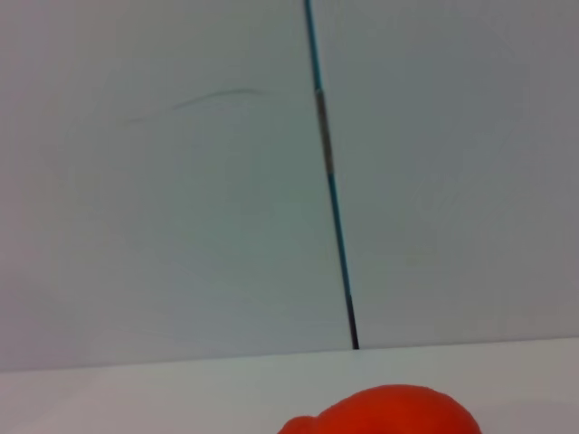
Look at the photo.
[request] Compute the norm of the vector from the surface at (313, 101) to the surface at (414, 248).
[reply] Roughly 5.3 inches
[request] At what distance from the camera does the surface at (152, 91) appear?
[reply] Roughly 15.3 inches
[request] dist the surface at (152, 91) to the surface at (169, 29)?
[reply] Roughly 1.8 inches
